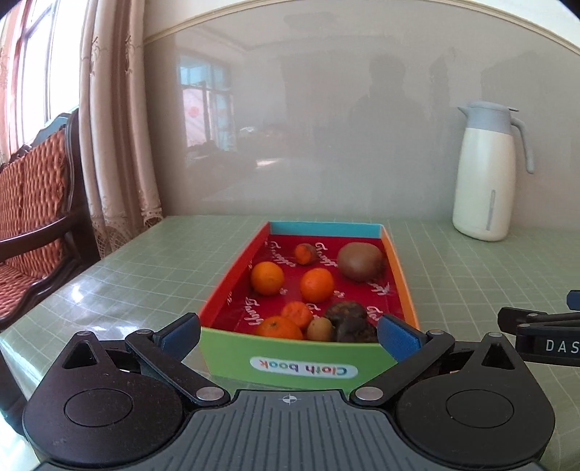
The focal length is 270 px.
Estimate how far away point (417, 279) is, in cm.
33.1
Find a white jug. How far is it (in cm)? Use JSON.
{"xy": [484, 174], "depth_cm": 37.8}
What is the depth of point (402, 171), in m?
0.53
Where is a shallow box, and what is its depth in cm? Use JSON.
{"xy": [308, 348], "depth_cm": 16.7}
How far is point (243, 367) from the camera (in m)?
0.19
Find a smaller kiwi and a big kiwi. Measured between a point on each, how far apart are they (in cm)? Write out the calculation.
Smaller kiwi: pixel (320, 329), depth ≈ 22.3 cm
Big kiwi: pixel (361, 261), depth ≈ 31.4 cm
Gap in the image plane ≈ 8.0 cm
Depth gap = 31.4 - 22.3 = 9.1 cm
Distance = √(gap in the image plane² + depth gap²) = √(8.0² + 9.1²) = 12.1 cm
